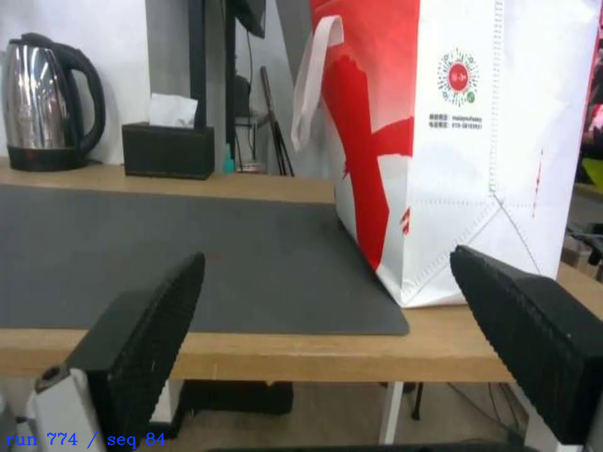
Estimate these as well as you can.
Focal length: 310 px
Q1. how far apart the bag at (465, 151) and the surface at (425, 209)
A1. 6.0 centimetres

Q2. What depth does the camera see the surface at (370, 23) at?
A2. 31.3 centimetres

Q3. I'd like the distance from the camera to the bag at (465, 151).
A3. 31.1 centimetres

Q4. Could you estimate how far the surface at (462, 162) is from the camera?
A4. 31.2 centimetres

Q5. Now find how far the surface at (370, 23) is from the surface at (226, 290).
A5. 26.6 centimetres

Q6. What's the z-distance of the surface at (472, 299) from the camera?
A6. 11.0 centimetres

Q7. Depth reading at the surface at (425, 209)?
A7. 32.0 centimetres

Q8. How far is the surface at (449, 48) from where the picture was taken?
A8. 29.9 centimetres

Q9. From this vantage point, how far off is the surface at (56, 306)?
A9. 29.9 centimetres

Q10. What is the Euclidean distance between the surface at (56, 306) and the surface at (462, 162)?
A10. 42.3 centimetres

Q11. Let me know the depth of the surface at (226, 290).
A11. 34.6 centimetres

